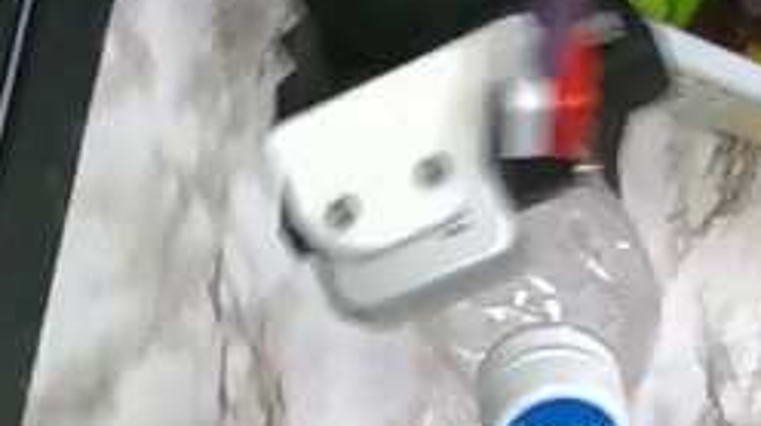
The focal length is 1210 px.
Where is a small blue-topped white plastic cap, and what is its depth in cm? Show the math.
Location: (547, 378)
Edges: (480, 415), (627, 415)
Span in the image = 627 - 480 = 147 px
Actual span: about 3.0 cm
Distance from the camera = focal length * actual span / span in the image = 1210 * 3.0 / 147 = 24.7 cm
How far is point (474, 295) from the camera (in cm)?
26.4
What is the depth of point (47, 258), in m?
0.515
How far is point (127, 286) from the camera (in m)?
0.515
